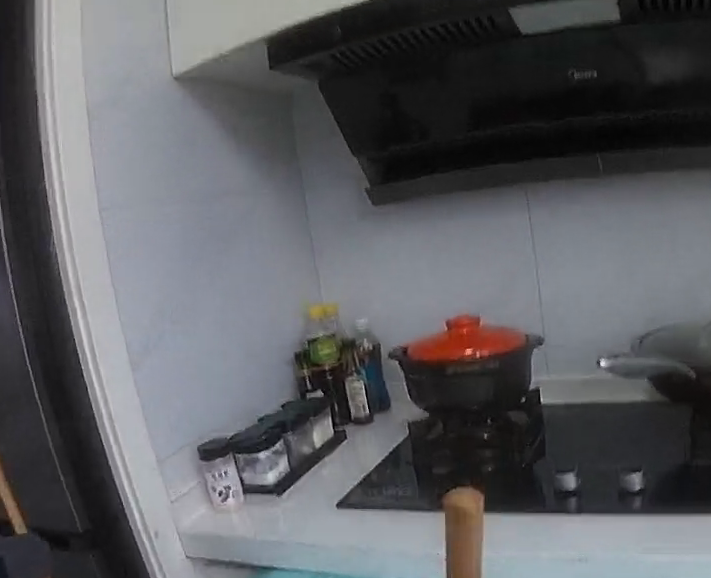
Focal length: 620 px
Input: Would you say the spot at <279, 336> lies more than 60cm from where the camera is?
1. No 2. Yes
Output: 2. Yes
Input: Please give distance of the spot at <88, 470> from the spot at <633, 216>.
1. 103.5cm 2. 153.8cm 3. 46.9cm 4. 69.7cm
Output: 1. 103.5cm
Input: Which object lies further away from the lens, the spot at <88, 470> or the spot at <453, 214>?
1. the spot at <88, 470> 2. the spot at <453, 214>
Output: 2. the spot at <453, 214>
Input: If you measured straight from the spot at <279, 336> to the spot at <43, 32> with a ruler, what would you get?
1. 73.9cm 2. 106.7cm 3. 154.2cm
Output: 1. 73.9cm
